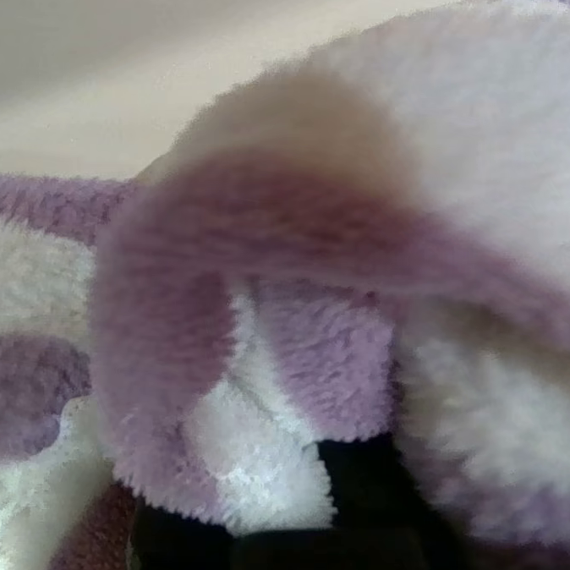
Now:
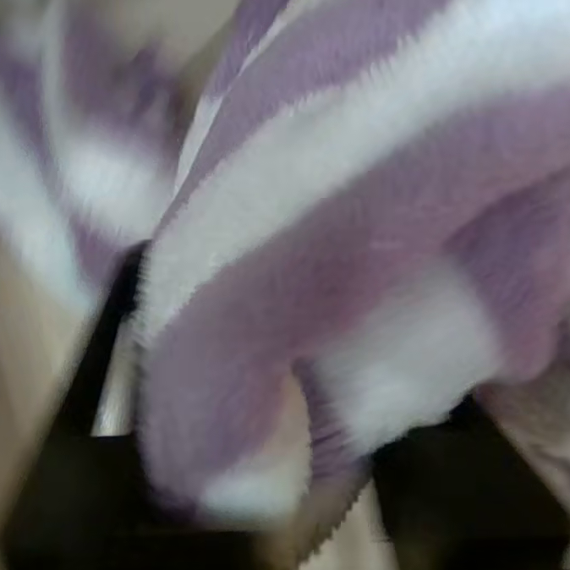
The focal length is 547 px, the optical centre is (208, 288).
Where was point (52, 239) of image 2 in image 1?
out of view
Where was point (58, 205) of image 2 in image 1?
out of view
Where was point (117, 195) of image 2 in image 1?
out of view
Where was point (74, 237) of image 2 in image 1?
out of view
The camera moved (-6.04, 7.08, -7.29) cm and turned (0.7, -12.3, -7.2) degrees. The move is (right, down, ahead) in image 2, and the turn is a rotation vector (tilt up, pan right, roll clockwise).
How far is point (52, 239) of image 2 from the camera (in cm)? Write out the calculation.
In image 1: out of view, so can't triangulate
Estimated depth ≈ 19.2 cm
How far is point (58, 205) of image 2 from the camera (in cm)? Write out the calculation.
In image 1: out of view, so can't triangulate
Estimated depth ≈ 18.5 cm
